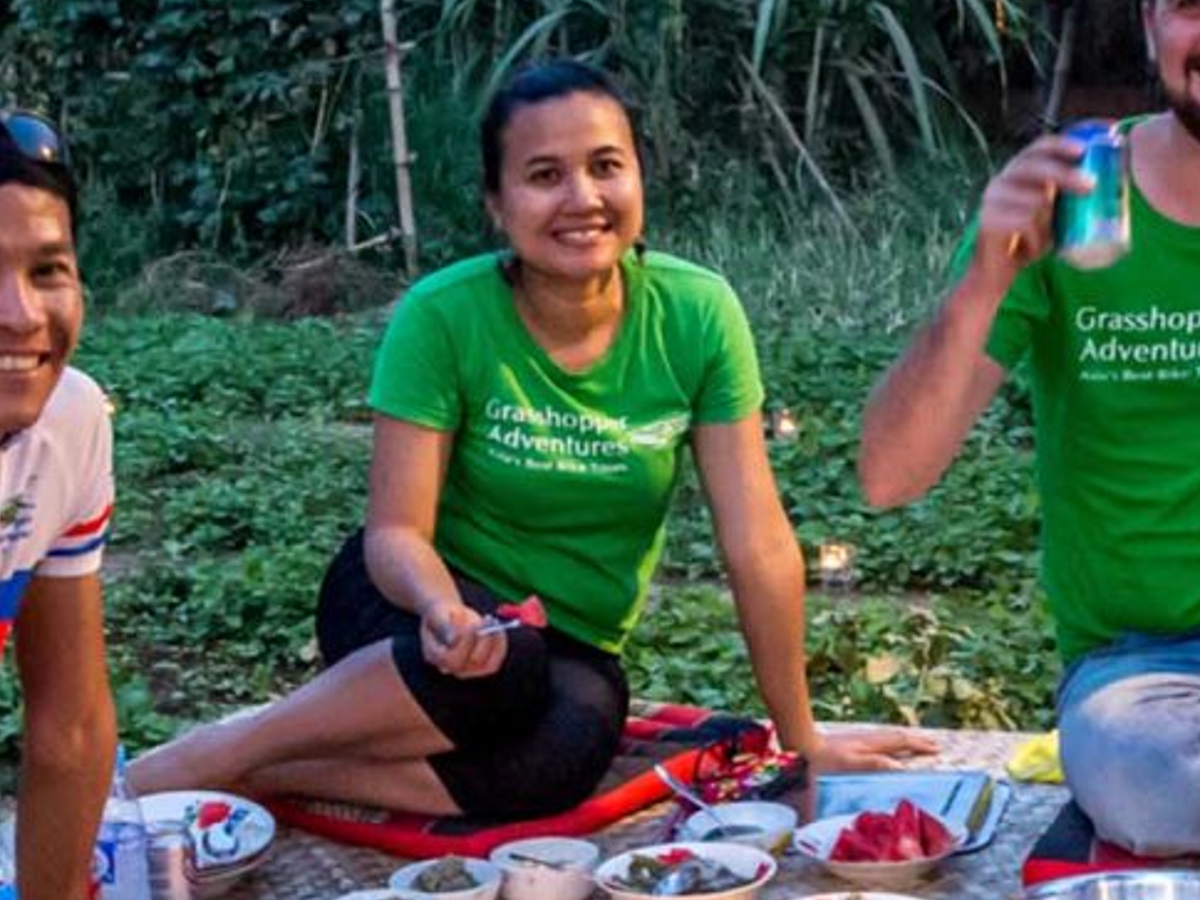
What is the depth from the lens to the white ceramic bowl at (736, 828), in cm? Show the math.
Edge pixels: (685, 816), (796, 831)
Real span parallel to the image plane ≈ 16.4 cm
Apparent span = √((796 - 685)² + (831 - 816)²) = 112 px
Focal length ≈ 2760 px
Depth = focal length × real span / apparent span = 2760 × 16.4 / 112 = 404.1 cm
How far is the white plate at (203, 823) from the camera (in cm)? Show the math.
Edge pixels: (142, 820), (275, 820)
Real span parallel to the image plane ≈ 19.6 cm
Apparent span = 275 - 142 = 133 px
Depth = focal length × real span / apparent span = 2760 × 19.6 / 133 = 406.7 cm
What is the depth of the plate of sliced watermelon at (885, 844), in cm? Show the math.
Edge pixels: (804, 861), (952, 827)
Real span parallel to the image plane ≈ 21.2 cm
Apparent span = √((952 - 804)² + (861 - 827)²) = 152 px
Depth = focal length × real span / apparent span = 2760 × 21.2 / 152 = 384.9 cm
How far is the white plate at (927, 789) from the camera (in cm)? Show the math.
Edge pixels: (812, 811), (1005, 811)
Real span parallel to the image plane ≈ 29.0 cm
Apparent span = 1005 - 812 = 193 px
Depth = focal length × real span / apparent span = 2760 × 29.0 / 193 = 414.7 cm
